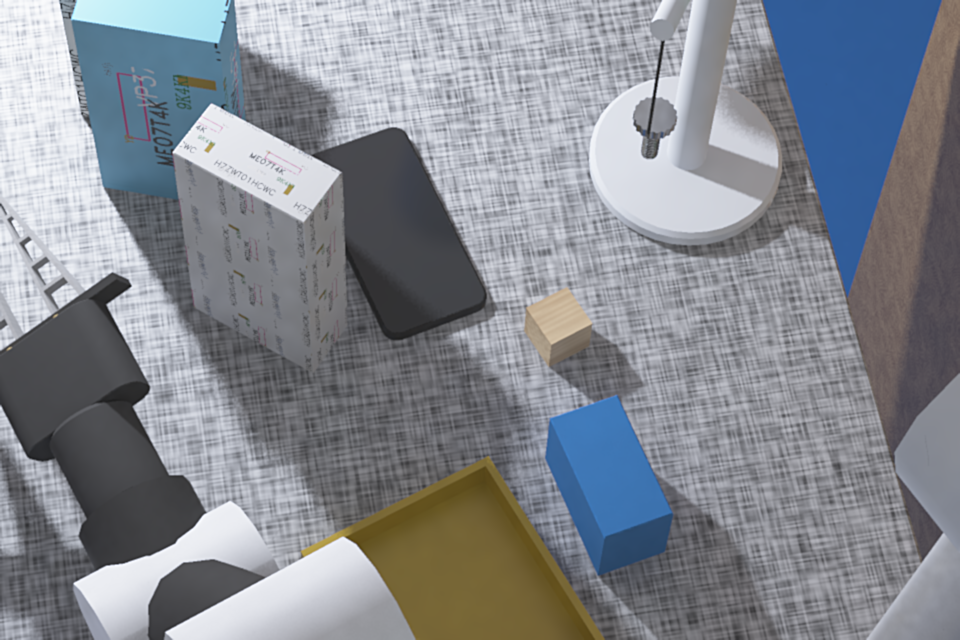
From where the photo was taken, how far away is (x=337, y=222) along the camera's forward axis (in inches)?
57.84

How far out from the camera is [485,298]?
1594mm

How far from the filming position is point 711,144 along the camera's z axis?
164.6 cm

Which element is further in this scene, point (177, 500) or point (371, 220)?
point (371, 220)

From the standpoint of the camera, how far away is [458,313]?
1.588 m

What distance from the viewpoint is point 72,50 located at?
1595 mm

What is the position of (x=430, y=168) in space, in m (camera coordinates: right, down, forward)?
(-0.032, -0.098, 1.648)

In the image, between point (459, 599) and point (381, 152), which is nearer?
point (459, 599)

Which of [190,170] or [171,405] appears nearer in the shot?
[190,170]

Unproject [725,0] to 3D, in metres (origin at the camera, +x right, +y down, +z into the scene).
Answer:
(0.142, -0.185, 1.476)

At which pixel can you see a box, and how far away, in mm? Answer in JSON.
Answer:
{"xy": [263, 236], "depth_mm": 1457}

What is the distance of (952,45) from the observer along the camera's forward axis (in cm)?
193.1

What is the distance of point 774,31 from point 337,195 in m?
1.428

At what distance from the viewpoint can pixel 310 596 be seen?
119.8 centimetres

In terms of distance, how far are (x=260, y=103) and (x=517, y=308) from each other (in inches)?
8.89

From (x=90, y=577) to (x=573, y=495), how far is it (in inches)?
11.58

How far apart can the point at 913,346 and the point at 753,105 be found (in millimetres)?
550

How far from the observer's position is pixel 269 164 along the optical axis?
1433 mm
